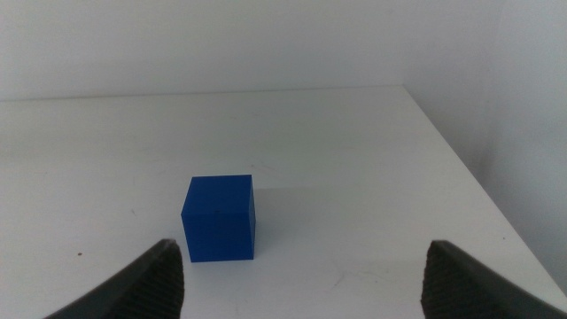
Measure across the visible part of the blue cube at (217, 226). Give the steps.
Actual size: about 6.9 cm
Opposite edges: (216, 175), (219, 260)
Apparent size = sqrt((219 - 216)^2 + (260 - 175)^2) = 85 px
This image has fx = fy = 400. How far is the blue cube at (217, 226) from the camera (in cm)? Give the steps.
Distance from the camera = focal length * actual size / apparent size = 400 * 6.9 / 85 = 32.5 cm
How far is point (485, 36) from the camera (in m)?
0.60
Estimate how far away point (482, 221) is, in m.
0.35
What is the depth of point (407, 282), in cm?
29.8
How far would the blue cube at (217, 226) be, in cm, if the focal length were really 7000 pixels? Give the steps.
Distance from the camera = focal length * actual size / apparent size = 7000 * 6.9 / 85 = 568.2 cm
